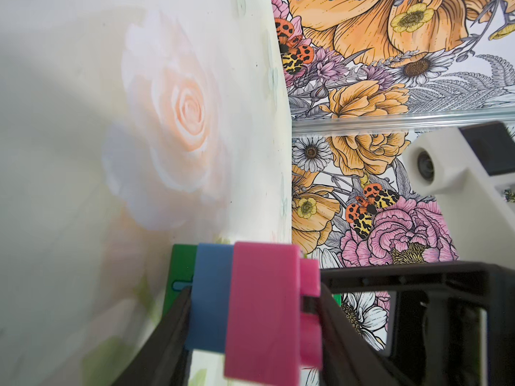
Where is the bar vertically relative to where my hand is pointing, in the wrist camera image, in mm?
Approximately 16 millimeters up.
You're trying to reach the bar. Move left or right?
Left, no doubt.
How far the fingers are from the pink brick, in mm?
approx 25 millimeters
